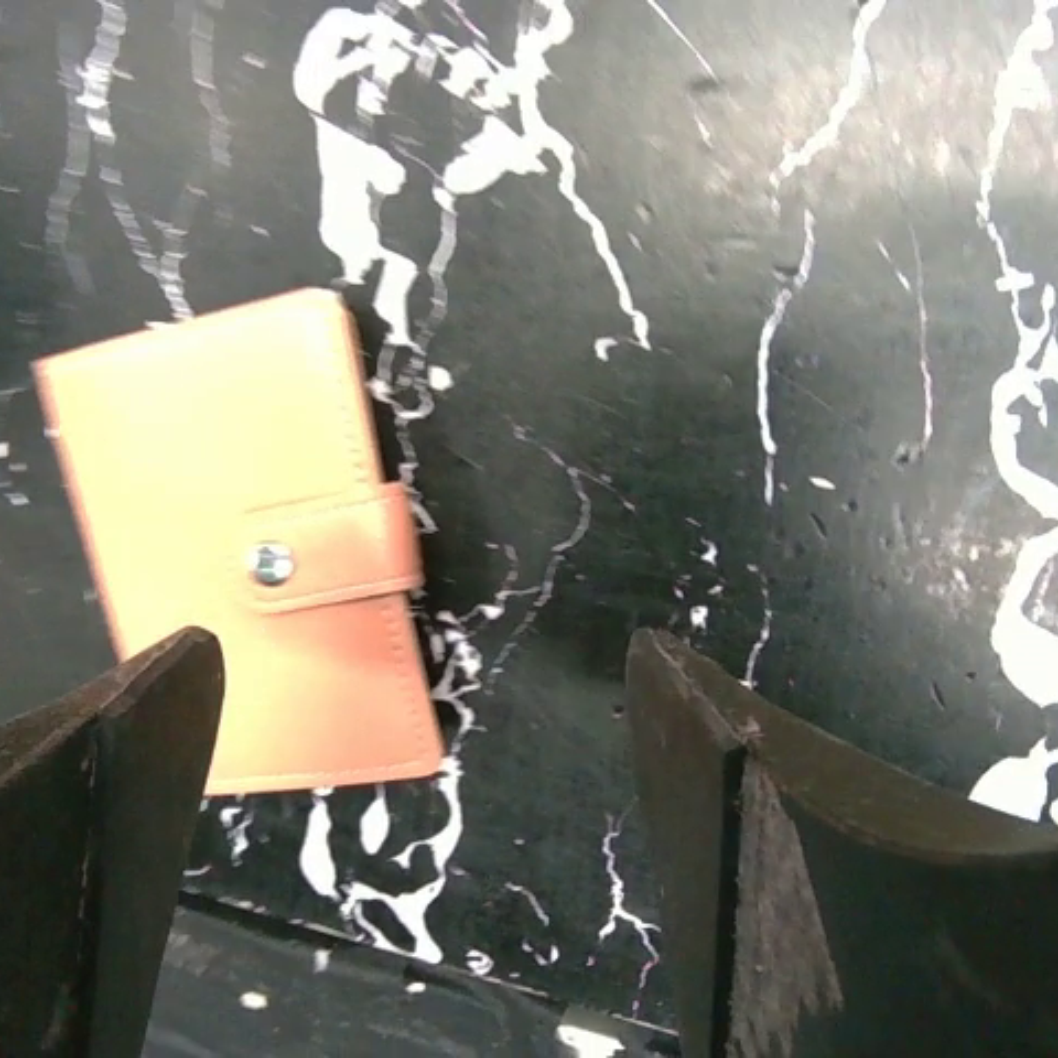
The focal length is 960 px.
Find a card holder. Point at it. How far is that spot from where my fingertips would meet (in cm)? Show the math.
Where the fingertips would meet: at (416, 652), depth: about 14.9 cm
Card holder: at (241, 516), depth: about 20.2 cm
Forward = object depth - fingertip depth = 20.2 - 14.9 = 5.3 cm
Right of the fingertips: about -4.0 cm
Down from the fingertips: about -2.2 cm
Total distance = sqrt(forward^2 + right^2 + down^2) = sqrt(5.3^2 + (-4.0)^2 + (-2.2)^2) = 7.0 cm
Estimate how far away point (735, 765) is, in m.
0.093
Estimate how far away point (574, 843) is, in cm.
21.9
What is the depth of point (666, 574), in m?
0.197
